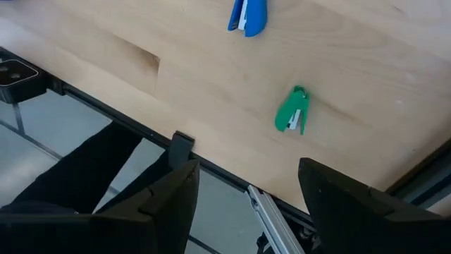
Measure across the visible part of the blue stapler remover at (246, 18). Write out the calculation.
Actual size ≈ 2.6 cm
Opposite edges: (230, 18), (266, 18)
Apparent size = 266 − 230 = 36 px
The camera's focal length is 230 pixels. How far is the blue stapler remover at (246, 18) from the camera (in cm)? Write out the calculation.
Depth = focal length × actual size / apparent size = 230 × 2.6 / 36 = 16.6 cm
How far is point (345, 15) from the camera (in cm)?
15.5
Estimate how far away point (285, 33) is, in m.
0.17
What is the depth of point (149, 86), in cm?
24.5
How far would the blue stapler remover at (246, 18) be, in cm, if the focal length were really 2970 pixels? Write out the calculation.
Depth = focal length × actual size / apparent size = 2970 × 2.6 / 36 = 214.5 cm
